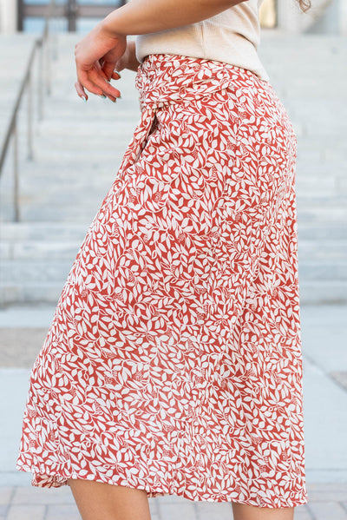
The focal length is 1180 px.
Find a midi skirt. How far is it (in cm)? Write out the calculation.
Pixel: (182, 305)
Endpoints: (151, 496), (220, 65)
Apparent size = sqrt((220 - 151)**2 + (496 - 65)**2) = 436 px
Physical size ~ 74.0 cm
Depth = focal length * physical size / apparent size = 1180 * 74.0 / 436 = 200.3 cm
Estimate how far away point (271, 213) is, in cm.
206.3
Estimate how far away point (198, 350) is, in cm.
202.6
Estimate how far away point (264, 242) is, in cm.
208.0
